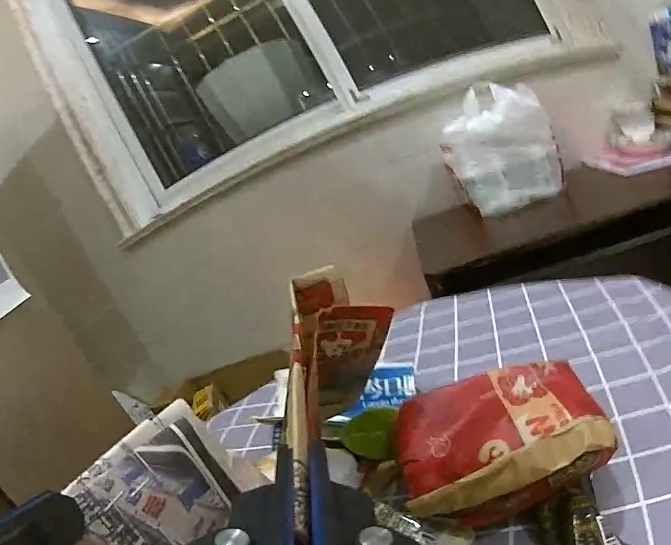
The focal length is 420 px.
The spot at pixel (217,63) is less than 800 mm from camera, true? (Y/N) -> N
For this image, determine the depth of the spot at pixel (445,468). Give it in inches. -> 7.6 in
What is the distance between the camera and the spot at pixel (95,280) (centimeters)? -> 131.9 cm
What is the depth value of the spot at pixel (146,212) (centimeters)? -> 126.5 cm
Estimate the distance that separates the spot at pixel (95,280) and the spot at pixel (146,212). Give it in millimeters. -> 331 mm
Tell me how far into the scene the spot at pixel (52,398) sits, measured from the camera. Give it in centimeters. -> 78.6 cm
